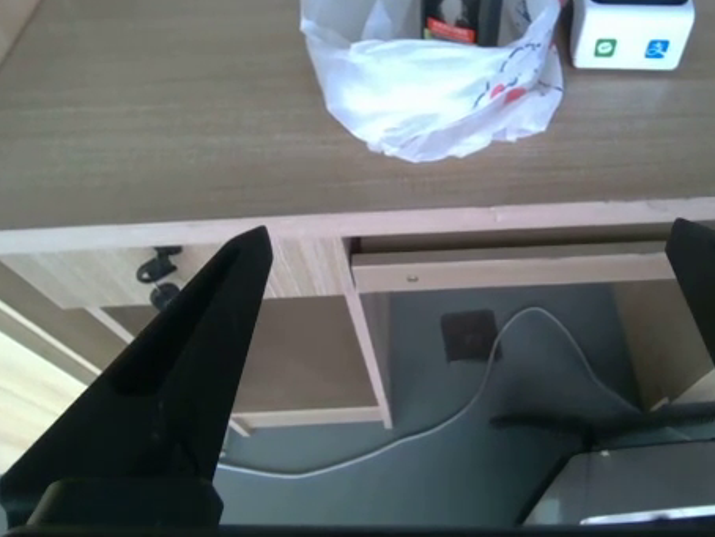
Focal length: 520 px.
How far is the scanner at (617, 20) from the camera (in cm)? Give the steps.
Actual size ≈ 9.9 cm
Edge pixels: (572, 20), (693, 20)
Apparent size = 693 − 572 = 121 px
Distance from the camera = focal length × actual size / apparent size = 520 × 9.9 / 121 = 42.5 cm
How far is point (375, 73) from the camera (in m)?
0.359
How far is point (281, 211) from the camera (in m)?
0.387
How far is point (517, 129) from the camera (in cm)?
41.6
